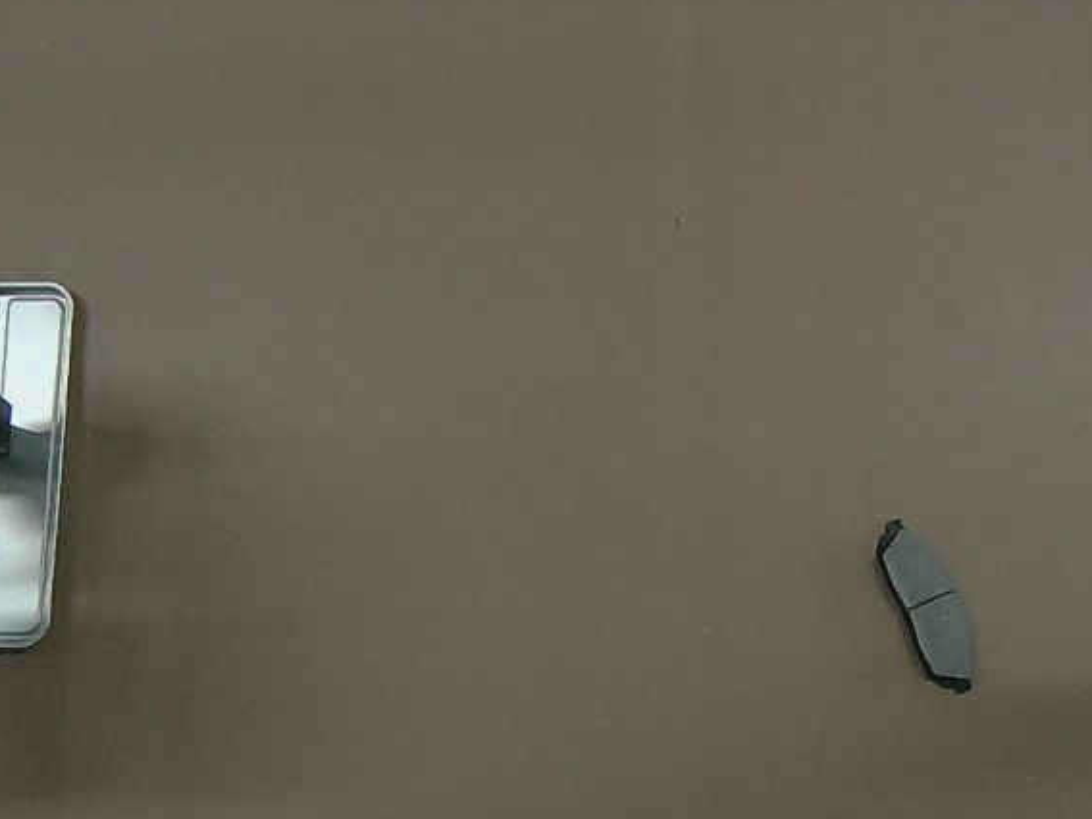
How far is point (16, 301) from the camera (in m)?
0.888
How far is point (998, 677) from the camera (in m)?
0.862
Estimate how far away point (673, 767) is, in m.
0.854
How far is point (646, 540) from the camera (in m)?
0.875
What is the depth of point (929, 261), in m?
0.899
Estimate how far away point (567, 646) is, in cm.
86.2
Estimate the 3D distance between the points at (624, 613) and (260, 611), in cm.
23.8
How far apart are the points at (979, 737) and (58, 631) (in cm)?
60.0
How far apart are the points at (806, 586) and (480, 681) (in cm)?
22.2
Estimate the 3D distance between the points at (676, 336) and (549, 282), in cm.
9.4
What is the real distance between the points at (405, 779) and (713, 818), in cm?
20.0
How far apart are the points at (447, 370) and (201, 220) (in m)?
0.197
